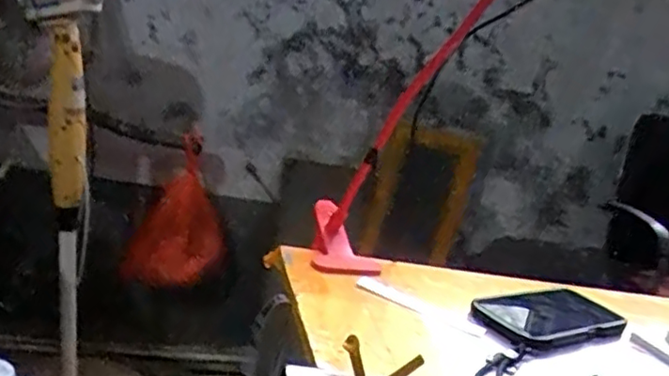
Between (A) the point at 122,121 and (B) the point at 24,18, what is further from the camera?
(A) the point at 122,121

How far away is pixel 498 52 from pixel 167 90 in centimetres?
83.8

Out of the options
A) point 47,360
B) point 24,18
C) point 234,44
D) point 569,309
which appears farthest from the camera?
point 234,44

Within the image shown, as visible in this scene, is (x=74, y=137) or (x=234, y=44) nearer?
(x=74, y=137)

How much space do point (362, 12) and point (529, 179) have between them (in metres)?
0.57

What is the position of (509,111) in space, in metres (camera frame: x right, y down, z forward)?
(0.437, -0.191, 1.609)

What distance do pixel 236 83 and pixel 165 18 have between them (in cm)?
22.3

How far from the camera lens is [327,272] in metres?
0.63

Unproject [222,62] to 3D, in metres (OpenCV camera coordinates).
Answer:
(-0.271, -0.303, 1.560)

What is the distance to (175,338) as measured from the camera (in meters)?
1.61

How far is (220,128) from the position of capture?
1586mm

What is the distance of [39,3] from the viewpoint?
44.47 inches

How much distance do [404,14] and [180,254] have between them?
0.84m

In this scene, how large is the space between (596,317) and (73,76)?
3.221 feet

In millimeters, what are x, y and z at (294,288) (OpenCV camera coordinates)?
(-36, 90, 581)

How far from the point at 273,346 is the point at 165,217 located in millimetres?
1025

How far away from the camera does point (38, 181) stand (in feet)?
4.76

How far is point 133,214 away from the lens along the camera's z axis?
1.52 m

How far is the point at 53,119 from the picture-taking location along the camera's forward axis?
118.4 centimetres

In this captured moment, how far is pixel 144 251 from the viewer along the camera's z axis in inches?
59.66

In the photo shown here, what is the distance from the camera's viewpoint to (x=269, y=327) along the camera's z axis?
0.57 metres

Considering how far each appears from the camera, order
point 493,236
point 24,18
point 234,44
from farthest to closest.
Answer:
point 493,236
point 234,44
point 24,18

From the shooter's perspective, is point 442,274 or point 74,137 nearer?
point 442,274
